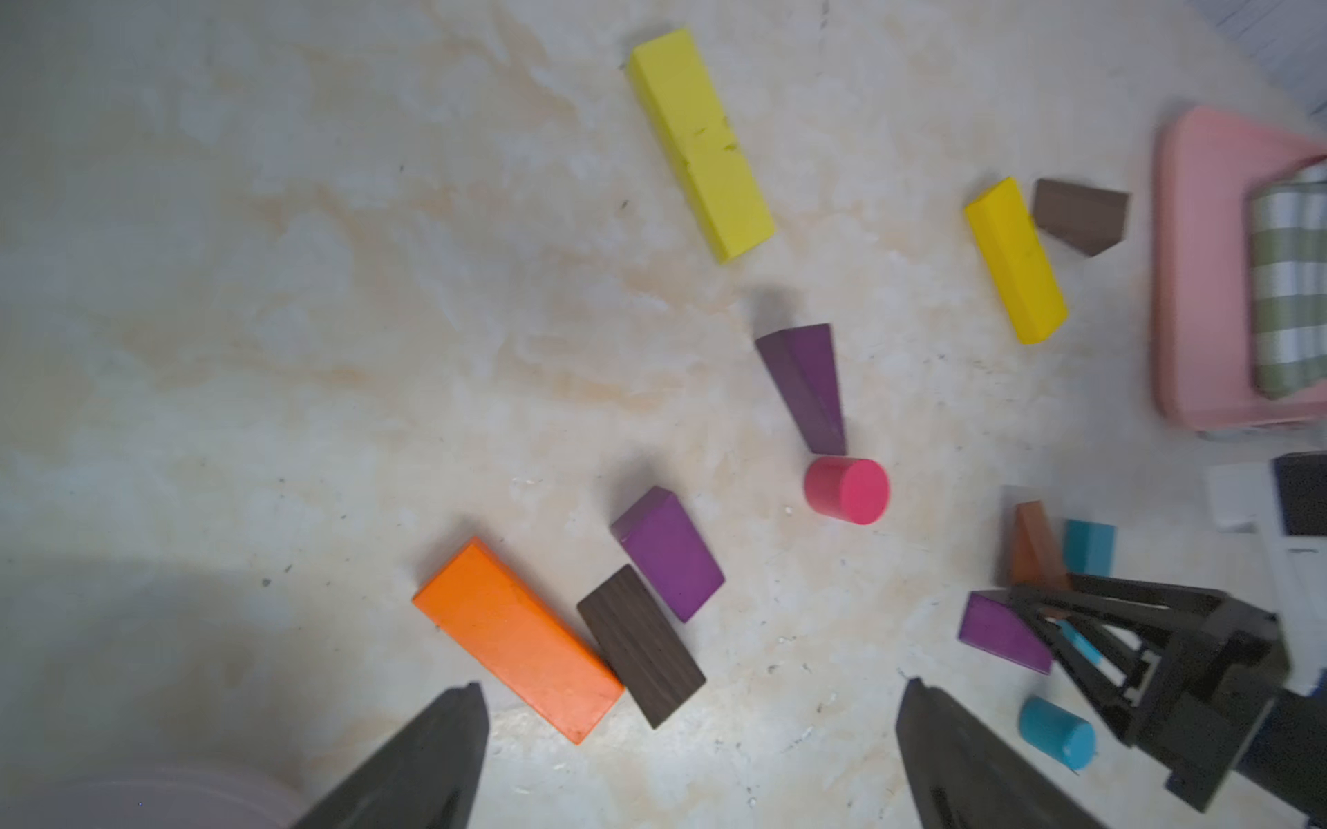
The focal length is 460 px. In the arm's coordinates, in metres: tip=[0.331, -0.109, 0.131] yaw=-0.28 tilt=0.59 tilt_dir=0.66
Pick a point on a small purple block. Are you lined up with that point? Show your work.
Small purple block: pixel (656, 533)
Spot straight below the gripper: (580, 560)
Offset right in the image ≈ 0.029 m
Offset up in the image ≈ 0.012 m
Image right, in the arm's axes = (cos(yaw), sin(yaw)) = (cos(-0.28), sin(-0.28)) = (0.961, -0.276)
Image up, in the arm's axes = (-sin(yaw), cos(yaw)) = (0.276, 0.961)
Move = offset right × image right + offset up × image up = 0.029 × (0.961, -0.276) + 0.012 × (0.276, 0.961) = (0.031, 0.004) m
Target = tip + move = (0.331, -0.109) + (0.031, 0.004) = (0.362, -0.105) m
Length of the move = √(0.031² + 0.004²) = 0.031 m
Lined up (within 0.02 m)? 0.031 ≥ 0.02, so no
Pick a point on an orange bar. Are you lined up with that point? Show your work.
Orange bar: pixel (477, 599)
Spot straight below the gripper: (580, 560)
Offset right in the image ≈ -0.041 m
Offset up in the image ≈ -0.008 m
Image right, in the arm's axes = (cos(yaw), sin(yaw)) = (cos(-0.28), sin(-0.28)) = (0.961, -0.276)
Image up, in the arm's axes = (-sin(yaw), cos(yaw)) = (0.276, 0.961)
Move = offset right × image right + offset up × image up = -0.041 × (0.961, -0.276) + (-0.008) × (0.276, 0.961) = (-0.042, 0.004) m
Target = tip + move = (0.331, -0.109) + (-0.042, 0.004) = (0.289, -0.105) m
Length of the move = √((-0.042)² + 0.004²) = 0.042 m
Lined up (within 0.02 m)? 0.042 ≥ 0.02, so no
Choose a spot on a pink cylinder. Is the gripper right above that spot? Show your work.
Pink cylinder: pixel (845, 485)
Spot straight below the gripper: (580, 560)
Offset right in the image ≈ 0.117 m
Offset up in the image ≈ 0.030 m
Image right, in the arm's axes = (cos(yaw), sin(yaw)) = (cos(-0.28), sin(-0.28)) = (0.961, -0.276)
Image up, in the arm's axes = (-sin(yaw), cos(yaw)) = (0.276, 0.961)
Move = offset right × image right + offset up × image up = 0.117 × (0.961, -0.276) + 0.030 × (0.276, 0.961) = (0.121, -0.003) m
Target = tip + move = (0.331, -0.109) + (0.121, -0.003) = (0.452, -0.112) m
Length of the move = √(0.121² + (-0.003)²) = 0.121 m
Lined up (within 0.02 m)? 0.121 ≥ 0.02, so no
